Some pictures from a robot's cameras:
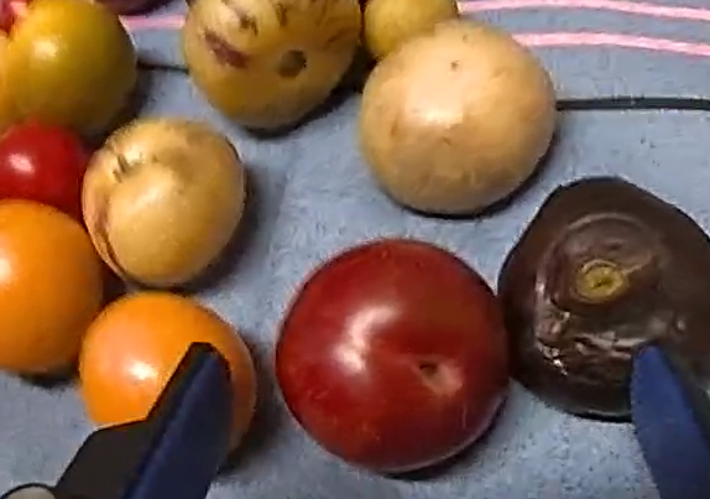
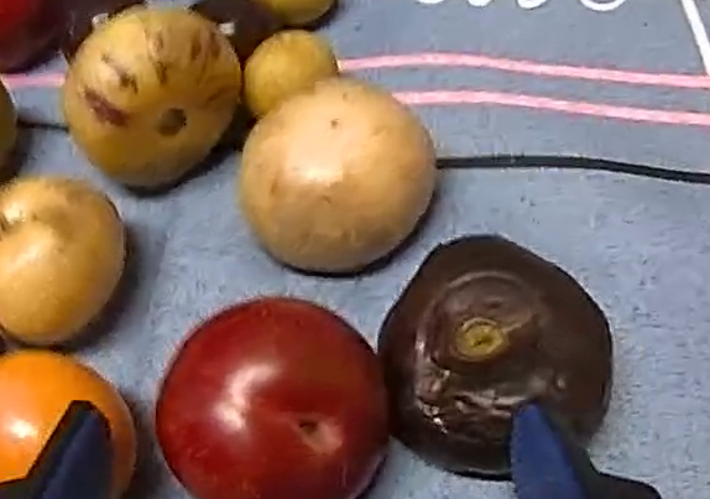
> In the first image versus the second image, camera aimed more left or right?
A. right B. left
B
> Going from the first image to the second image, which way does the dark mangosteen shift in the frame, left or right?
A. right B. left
B
